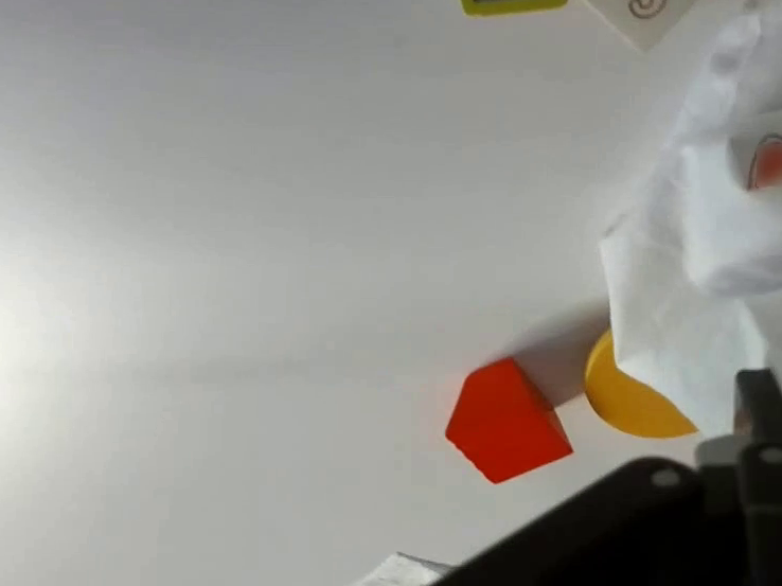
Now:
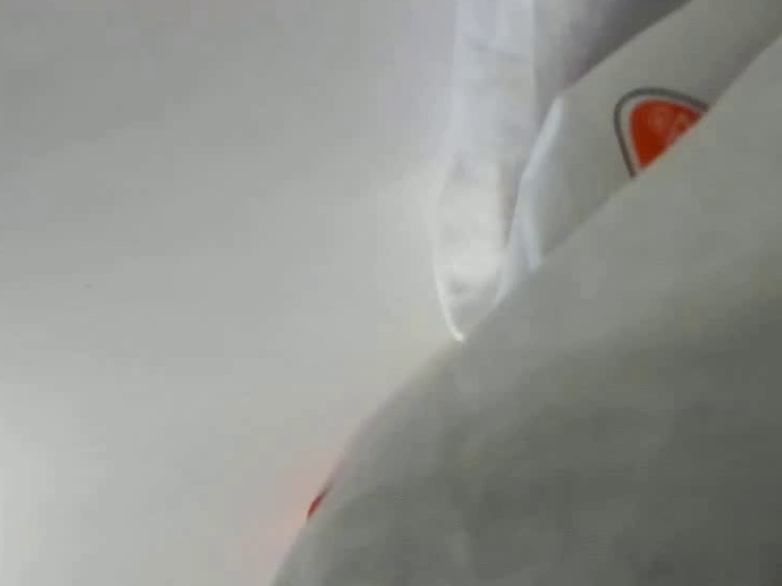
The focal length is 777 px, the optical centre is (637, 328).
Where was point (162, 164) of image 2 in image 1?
[492, 119]
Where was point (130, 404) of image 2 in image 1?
[405, 251]
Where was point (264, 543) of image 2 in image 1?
[425, 381]
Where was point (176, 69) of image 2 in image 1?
[524, 72]
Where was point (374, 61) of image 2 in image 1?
[625, 101]
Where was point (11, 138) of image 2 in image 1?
[432, 81]
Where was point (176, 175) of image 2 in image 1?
[496, 127]
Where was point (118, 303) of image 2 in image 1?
[431, 187]
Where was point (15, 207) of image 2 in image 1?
[414, 116]
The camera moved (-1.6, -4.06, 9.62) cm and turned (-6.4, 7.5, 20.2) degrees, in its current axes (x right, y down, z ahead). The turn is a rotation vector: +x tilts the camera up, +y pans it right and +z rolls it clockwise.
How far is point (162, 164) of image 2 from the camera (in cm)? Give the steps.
In image 1: (492, 119)
Lens distortion: small
Corrected for the turn = (492, 119) rotated by (6.4, -7.5, -20.2) degrees = (293, 101)
Shift in x = 293 - 162 = 131 px
Pixels from centre = 293 - 637 = -344 px
Depth = (focal length · move right - pixels from centre · move ahead) / shift = (777 · (-1.6) - (-344) · 9.62) / 131 = (-1243.2 - (-3309.28)) / 131 = 2066.08 / 131 = 15.8 cm
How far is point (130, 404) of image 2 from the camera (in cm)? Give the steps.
In image 1: (405, 251)
Lens distortion: small
Corrected for the turn = (405, 251) rotated by (6.4, -7.5, -20.2) degrees = (258, 267)
Shift in y = 267 - 404 = -137 px
Pixels from centre = 267 - 328 = -61 px
Depth = (focal length · move down - pixels from centre · move ahead) / shift = (777 · (-4.06) - (-61) · 9.62) / (-137) = (-3154.62 - (-586.82)) / (-137) = -2567.8 / (-137) = 18.7 cm
